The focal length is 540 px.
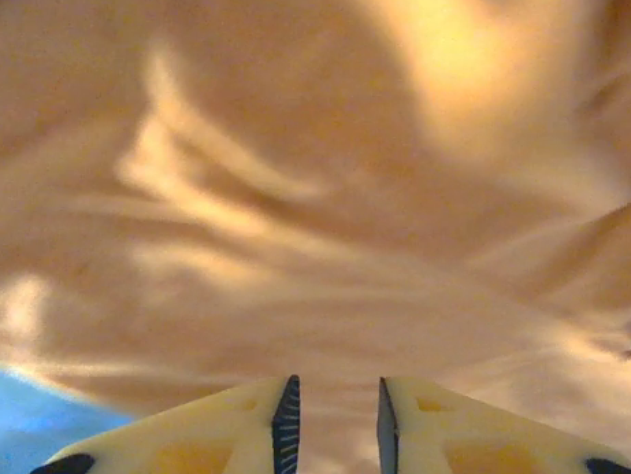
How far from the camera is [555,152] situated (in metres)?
0.173

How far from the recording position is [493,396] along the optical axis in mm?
223

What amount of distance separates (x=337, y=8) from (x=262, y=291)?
84mm

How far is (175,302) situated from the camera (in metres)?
0.160

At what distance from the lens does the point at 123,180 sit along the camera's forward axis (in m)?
0.138

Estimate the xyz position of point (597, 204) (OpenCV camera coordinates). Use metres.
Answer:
(0.101, -0.012, 0.189)

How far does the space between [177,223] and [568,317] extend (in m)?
0.158

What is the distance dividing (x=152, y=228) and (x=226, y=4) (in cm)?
6.1

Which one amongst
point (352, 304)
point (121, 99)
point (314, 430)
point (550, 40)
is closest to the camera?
point (121, 99)

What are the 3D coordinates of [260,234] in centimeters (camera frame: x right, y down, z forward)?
(-1.6, -0.1, 15.7)

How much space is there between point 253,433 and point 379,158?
0.100 meters

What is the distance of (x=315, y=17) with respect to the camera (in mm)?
131

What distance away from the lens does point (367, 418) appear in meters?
0.208

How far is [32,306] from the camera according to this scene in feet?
0.485

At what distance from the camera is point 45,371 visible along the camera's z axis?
15.9 cm

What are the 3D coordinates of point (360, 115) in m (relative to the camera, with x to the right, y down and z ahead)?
(0.013, -0.034, 0.148)

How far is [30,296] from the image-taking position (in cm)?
14.6

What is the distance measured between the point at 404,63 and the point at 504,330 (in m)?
0.115

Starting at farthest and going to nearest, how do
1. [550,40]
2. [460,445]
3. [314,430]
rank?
[314,430]
[550,40]
[460,445]

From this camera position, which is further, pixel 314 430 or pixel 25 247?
pixel 314 430

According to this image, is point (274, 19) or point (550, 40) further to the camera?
point (550, 40)

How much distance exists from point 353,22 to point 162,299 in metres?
0.094

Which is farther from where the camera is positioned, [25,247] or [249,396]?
[25,247]
